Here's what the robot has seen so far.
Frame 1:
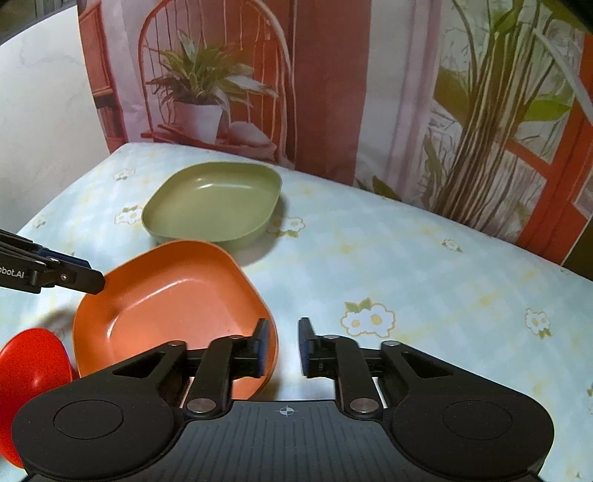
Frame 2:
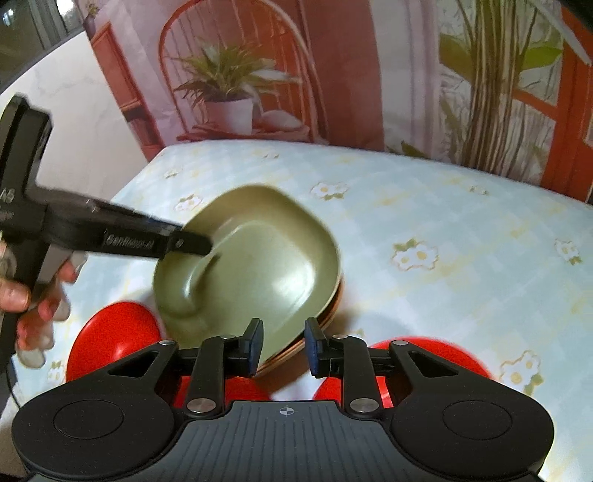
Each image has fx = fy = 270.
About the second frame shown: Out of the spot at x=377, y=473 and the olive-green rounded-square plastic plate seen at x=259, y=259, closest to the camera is the spot at x=377, y=473.
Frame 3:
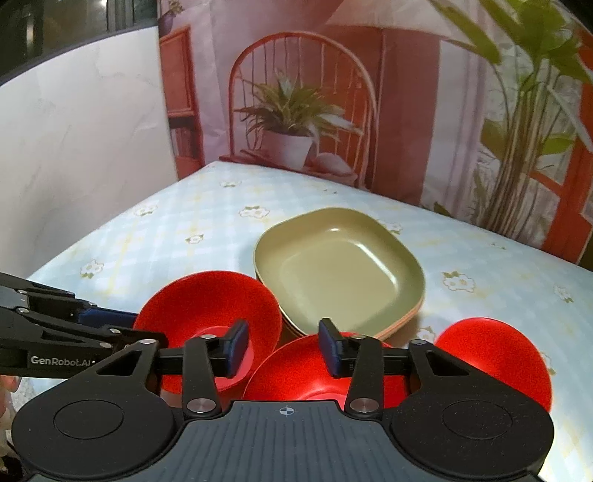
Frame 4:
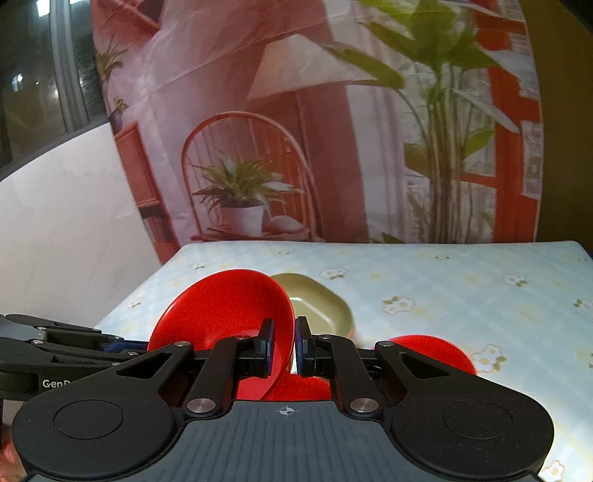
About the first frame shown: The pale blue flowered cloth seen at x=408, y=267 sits 10.0 in from the camera.
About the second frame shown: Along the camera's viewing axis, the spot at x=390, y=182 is 12.5 in out.
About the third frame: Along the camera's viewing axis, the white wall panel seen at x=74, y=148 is 30.4 in out.
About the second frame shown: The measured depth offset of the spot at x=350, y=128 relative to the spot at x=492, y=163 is 4.8 in.
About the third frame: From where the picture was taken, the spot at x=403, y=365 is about 3.3 in away.
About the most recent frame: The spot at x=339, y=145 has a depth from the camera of 20.6 in.
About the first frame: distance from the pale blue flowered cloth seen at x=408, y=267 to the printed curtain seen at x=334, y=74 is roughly 11.0 in
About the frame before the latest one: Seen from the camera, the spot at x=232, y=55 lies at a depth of 21.9 in.
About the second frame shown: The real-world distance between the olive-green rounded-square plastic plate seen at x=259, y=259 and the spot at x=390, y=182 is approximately 7.7 in.
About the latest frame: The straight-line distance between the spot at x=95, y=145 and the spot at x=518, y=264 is 54.0 in.
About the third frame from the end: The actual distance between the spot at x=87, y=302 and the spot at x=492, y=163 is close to 24.8 in.
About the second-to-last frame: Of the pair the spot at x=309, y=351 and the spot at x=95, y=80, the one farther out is the spot at x=95, y=80.
